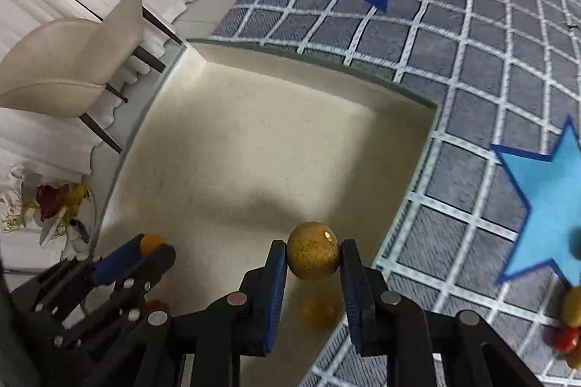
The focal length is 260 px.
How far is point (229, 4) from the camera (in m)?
1.058
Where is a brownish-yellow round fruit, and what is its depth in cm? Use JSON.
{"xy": [312, 243], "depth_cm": 10.8}
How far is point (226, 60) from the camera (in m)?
0.200
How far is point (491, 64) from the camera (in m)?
0.148
